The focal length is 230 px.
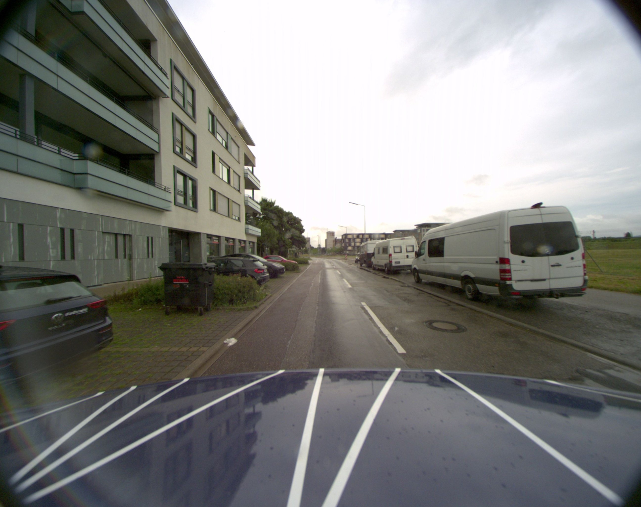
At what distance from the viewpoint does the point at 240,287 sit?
6899 mm

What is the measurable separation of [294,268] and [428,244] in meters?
11.8

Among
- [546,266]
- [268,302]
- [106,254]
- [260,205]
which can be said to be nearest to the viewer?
[546,266]

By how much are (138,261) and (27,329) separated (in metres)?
11.9

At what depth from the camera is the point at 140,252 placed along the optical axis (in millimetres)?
12236

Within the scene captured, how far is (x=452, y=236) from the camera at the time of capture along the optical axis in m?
7.92

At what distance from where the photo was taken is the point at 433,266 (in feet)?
30.2

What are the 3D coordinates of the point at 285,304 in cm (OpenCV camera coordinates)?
(-124, 163, 760)

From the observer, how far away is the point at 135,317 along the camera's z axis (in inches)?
237

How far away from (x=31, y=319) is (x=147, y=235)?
487 inches

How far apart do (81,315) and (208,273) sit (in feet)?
9.83

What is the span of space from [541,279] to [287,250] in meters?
73.7

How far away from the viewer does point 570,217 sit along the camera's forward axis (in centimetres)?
553

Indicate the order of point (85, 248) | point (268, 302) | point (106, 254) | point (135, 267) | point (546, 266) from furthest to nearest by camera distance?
point (135, 267)
point (106, 254)
point (85, 248)
point (268, 302)
point (546, 266)

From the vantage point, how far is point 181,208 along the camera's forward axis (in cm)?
1570

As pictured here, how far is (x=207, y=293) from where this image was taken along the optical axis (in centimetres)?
610

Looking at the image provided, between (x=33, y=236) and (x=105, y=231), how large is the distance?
8.58 feet

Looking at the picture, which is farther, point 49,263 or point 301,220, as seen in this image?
point 301,220

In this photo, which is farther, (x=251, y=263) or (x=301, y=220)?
(x=301, y=220)

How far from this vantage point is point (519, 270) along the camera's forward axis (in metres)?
5.42

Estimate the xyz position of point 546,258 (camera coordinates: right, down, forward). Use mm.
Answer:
(5368, 68, 5373)

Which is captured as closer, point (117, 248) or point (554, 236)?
point (554, 236)

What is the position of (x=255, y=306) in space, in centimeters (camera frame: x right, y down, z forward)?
(-208, 157, 707)
